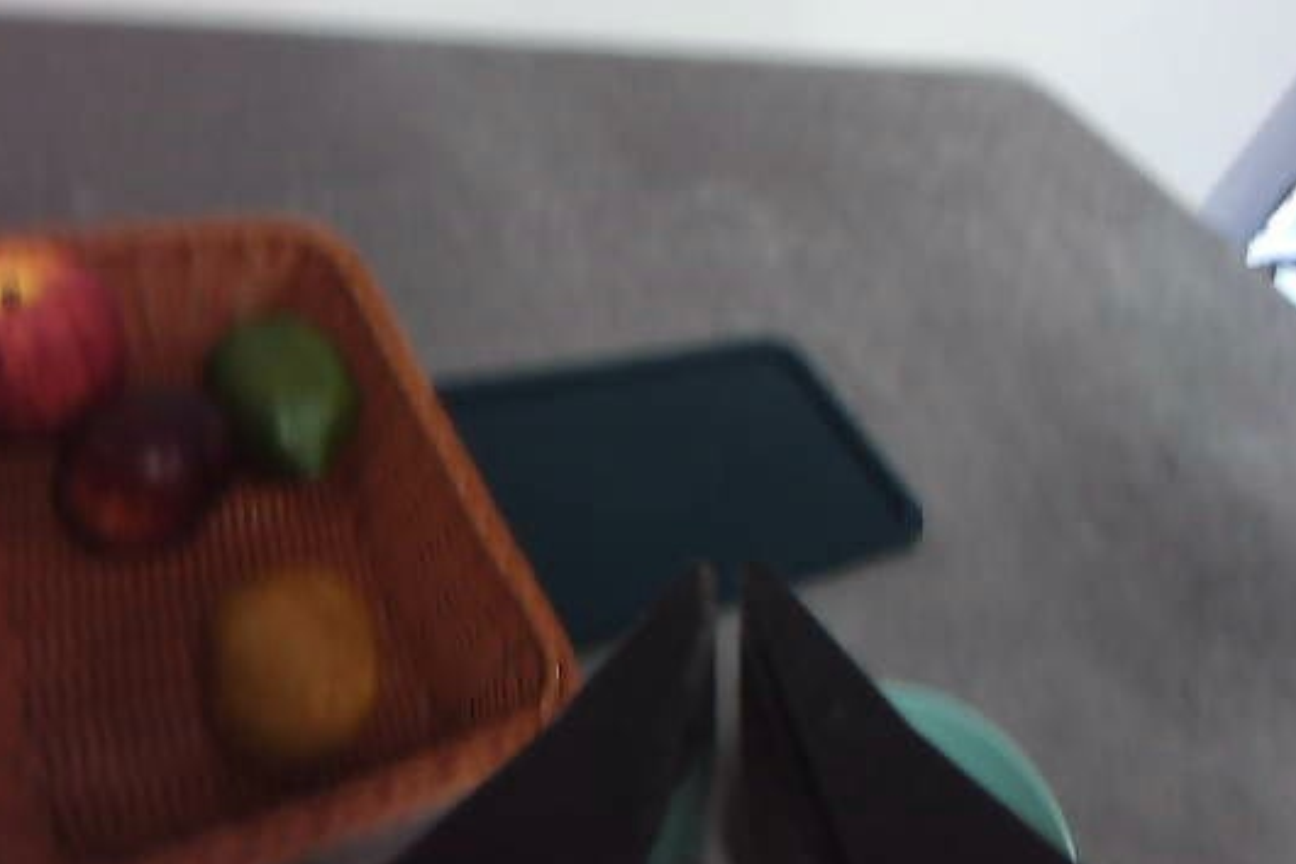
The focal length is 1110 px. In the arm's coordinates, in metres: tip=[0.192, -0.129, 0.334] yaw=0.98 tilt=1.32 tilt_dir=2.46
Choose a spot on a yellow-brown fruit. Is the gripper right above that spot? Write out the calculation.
Yellow-brown fruit: pixel (289, 660)
Going straight down, the gripper lands: below the picture
Offset right in the picture ≈ -0.072 m
Offset up in the picture ≈ 0.154 m
Picture right, in the arm's axes = (cos(yaw), sin(yaw)) = (cos(0.98), sin(0.98)) = (0.557, 0.830)
Picture up, in the arm's axes = (-sin(yaw), cos(yaw)) = (-0.830, 0.557)
Move = offset right * picture right + offset up * picture up = -0.072 * (0.557, 0.830) + 0.154 * (-0.830, 0.557) = (-0.168, 0.026) m
New position = tip + move = (0.192, -0.129) + (-0.168, 0.026) = (0.024, -0.103) m
Length of the move = sqrt((-0.168)^2 + 0.026^2) = 0.170 m
Lined up (within 0.02 m)? 0.170 >= 0.02, so no
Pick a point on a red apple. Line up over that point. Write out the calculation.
Red apple: pixel (23, 338)
Going straight down, the gripper lands: below the picture
Offset right in the picture ≈ -0.198 m
Offset up in the picture ≈ 0.247 m
Picture right, in the arm's axes = (cos(yaw), sin(yaw)) = (cos(0.98), sin(0.98)) = (0.557, 0.830)
Picture up, in the arm's axes = (-sin(yaw), cos(yaw)) = (-0.830, 0.557)
Move = offset right * picture right + offset up * picture up = -0.198 * (0.557, 0.830) + 0.247 * (-0.830, 0.557) = (-0.315, -0.027) m
New position = tip + move = (0.192, -0.129) + (-0.315, -0.027) = (-0.123, -0.156) m
Length of the move = sqrt((-0.315)^2 + (-0.027)^2) = 0.316 m
Lined up to begin with (within 0.02 m)? 0.316 >= 0.02, so no
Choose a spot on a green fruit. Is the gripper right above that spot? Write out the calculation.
Green fruit: pixel (284, 394)
Going straight down, the gripper lands: below the picture
Offset right in the picture ≈ -0.110 m
Offset up in the picture ≈ 0.268 m
Picture right, in the arm's axes = (cos(yaw), sin(yaw)) = (cos(0.98), sin(0.98)) = (0.557, 0.830)
Picture up, in the arm's axes = (-sin(yaw), cos(yaw)) = (-0.830, 0.557)
Move = offset right * picture right + offset up * picture up = -0.110 * (0.557, 0.830) + 0.268 * (-0.830, 0.557) = (-0.284, 0.058) m
New position = tip + move = (0.192, -0.129) + (-0.284, 0.058) = (-0.092, -0.071) m
Length of the move = sqrt((-0.284)^2 + 0.058^2) = 0.290 m
Lined up (within 0.02 m)? 0.290 >= 0.02, so no
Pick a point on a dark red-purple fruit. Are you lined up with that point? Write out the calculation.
Dark red-purple fruit: pixel (142, 464)
Going straight down, the gripper lands: below the picture
Offset right in the picture ≈ -0.143 m
Offset up in the picture ≈ 0.216 m
Picture right, in the arm's axes = (cos(yaw), sin(yaw)) = (cos(0.98), sin(0.98)) = (0.557, 0.830)
Picture up, in the arm's axes = (-sin(yaw), cos(yaw)) = (-0.830, 0.557)
Move = offset right * picture right + offset up * picture up = -0.143 * (0.557, 0.830) + 0.216 * (-0.830, 0.557) = (-0.259, 0.002) m
New position = tip + move = (0.192, -0.129) + (-0.259, 0.002) = (-0.067, -0.127) m
Length of the move = sqrt((-0.259)^2 + 0.002^2) = 0.259 m
Lined up (within 0.02 m)? 0.259 >= 0.02, so no
